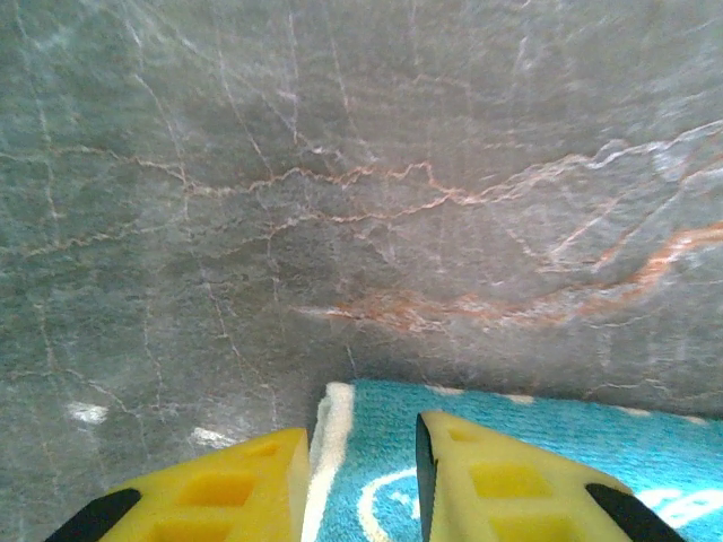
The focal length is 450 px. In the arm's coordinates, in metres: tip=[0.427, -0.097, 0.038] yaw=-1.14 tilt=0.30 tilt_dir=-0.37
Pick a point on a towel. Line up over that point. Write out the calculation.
Towel: at (667, 456)
Spot straight below the gripper: (346, 394)
Gap right in the picture: about 0.088 m
Gap up in the picture: about -0.026 m
Picture right, in the arm's axes = (cos(yaw), sin(yaw)) = (cos(-1.14), sin(-1.14)) = (0.418, -0.909)
Picture up, in the arm's axes = (-sin(yaw), cos(yaw)) = (0.909, 0.418)
Move = gap right * picture right + gap up * picture up = 0.088 * (0.418, -0.909) + (-0.026) * (0.909, 0.418) = (0.013, -0.091) m
New position = tip + move = (0.427, -0.097) + (0.013, -0.091) = (0.440, -0.188) m
Length of the move = sqrt(0.013^2 + (-0.091)^2) = 0.092 m
Lined up before the move (within 0.02 m)? 0.092 >= 0.02, so no
